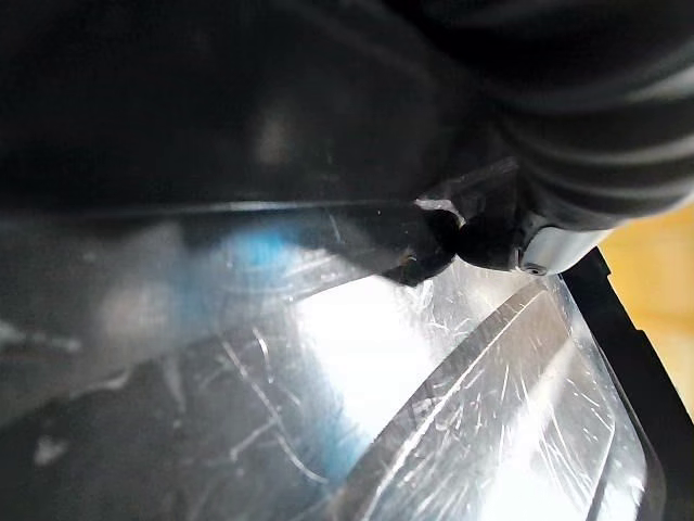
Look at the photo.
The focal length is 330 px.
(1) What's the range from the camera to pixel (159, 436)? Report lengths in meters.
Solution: About 0.070 meters from the camera.
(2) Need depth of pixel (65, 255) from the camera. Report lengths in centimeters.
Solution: It's about 7.3 centimeters away.
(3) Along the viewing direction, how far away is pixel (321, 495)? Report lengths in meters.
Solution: About 0.084 meters from the camera.
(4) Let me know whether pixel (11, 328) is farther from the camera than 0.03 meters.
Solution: yes
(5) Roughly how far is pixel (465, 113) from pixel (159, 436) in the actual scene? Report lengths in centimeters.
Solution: ~10.9 centimeters
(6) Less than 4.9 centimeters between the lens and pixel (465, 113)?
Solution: no
